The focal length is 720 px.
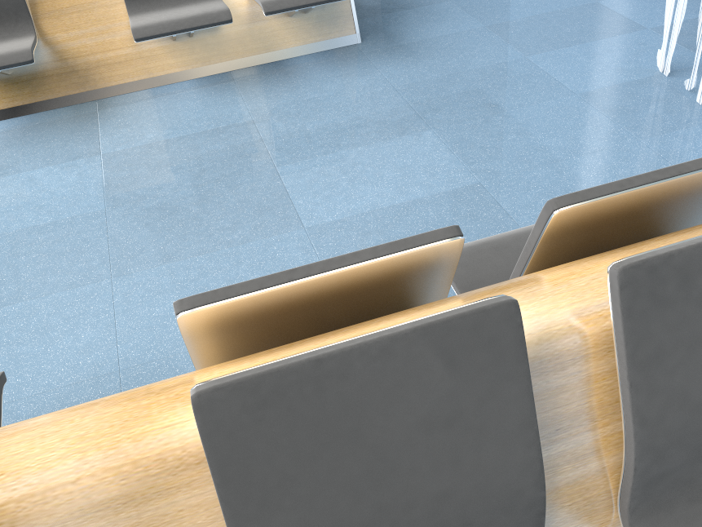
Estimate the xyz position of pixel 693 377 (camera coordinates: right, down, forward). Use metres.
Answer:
(0.55, 0.18, 1.18)

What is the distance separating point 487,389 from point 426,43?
330 centimetres

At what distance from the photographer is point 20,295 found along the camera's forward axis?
103 inches

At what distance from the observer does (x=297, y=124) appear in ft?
11.3

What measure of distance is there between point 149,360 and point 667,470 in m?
1.59

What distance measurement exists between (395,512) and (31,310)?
1.89 meters

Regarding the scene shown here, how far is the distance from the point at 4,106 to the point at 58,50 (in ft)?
1.33

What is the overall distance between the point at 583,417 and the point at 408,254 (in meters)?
0.41

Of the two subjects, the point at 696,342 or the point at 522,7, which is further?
the point at 522,7

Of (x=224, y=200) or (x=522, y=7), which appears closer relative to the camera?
(x=224, y=200)

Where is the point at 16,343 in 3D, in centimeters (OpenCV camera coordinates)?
(-112, 27, 242)

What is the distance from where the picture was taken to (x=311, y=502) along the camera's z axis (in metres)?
1.06

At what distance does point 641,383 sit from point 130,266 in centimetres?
201

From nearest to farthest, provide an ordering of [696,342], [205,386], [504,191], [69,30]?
[205,386] → [696,342] → [504,191] → [69,30]

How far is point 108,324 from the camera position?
2.45 meters

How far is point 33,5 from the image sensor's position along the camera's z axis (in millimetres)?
3669

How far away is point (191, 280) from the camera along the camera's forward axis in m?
2.59

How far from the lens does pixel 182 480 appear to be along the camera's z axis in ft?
3.52

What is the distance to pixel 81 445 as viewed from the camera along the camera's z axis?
1.06 meters

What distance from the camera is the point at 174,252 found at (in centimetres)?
273

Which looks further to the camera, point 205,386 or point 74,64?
point 74,64

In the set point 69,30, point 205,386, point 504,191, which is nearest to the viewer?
point 205,386

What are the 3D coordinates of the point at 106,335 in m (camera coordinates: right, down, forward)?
(-0.82, 0.24, 2.41)
